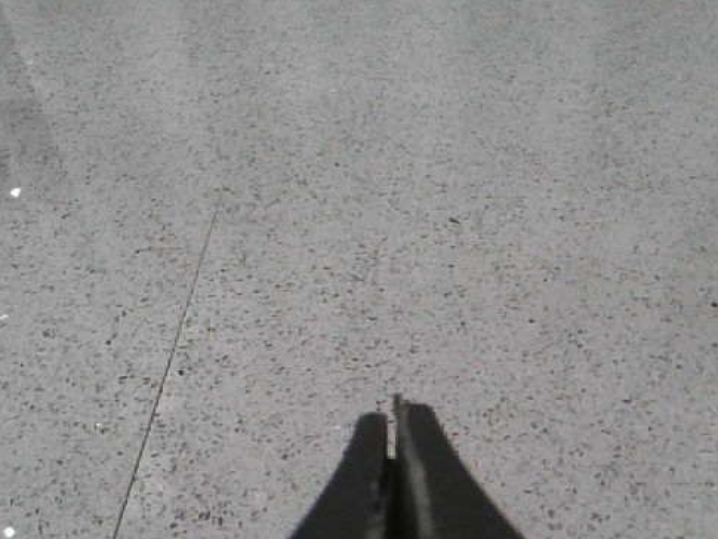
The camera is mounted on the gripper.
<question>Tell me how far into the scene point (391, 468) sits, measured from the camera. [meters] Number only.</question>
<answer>0.094</answer>
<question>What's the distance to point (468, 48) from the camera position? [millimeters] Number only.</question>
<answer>505</answer>
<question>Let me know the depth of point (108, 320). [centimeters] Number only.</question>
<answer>32.8</answer>
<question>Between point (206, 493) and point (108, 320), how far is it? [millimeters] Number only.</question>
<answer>102</answer>
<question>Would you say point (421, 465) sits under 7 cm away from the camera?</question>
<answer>Nope</answer>
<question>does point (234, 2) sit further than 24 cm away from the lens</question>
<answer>Yep</answer>
